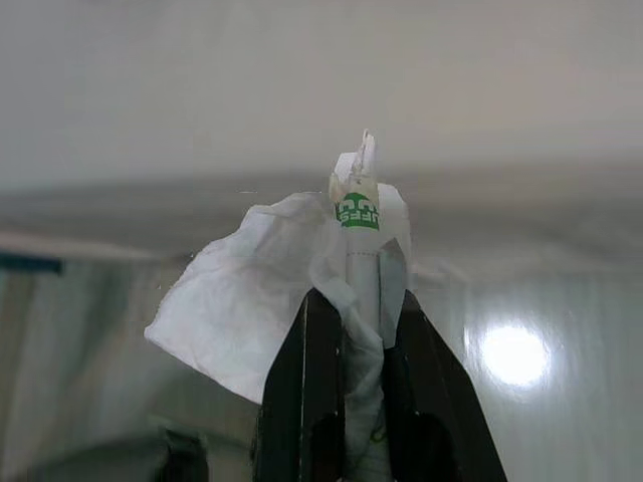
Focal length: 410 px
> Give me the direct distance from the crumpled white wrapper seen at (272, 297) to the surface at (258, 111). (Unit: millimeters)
208 mm
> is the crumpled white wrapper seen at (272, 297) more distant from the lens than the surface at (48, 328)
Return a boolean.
False
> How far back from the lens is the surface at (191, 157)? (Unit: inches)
11.8 in
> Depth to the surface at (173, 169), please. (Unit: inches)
11.9 in
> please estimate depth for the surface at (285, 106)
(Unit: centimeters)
28.1 cm
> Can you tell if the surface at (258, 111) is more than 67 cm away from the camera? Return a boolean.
False
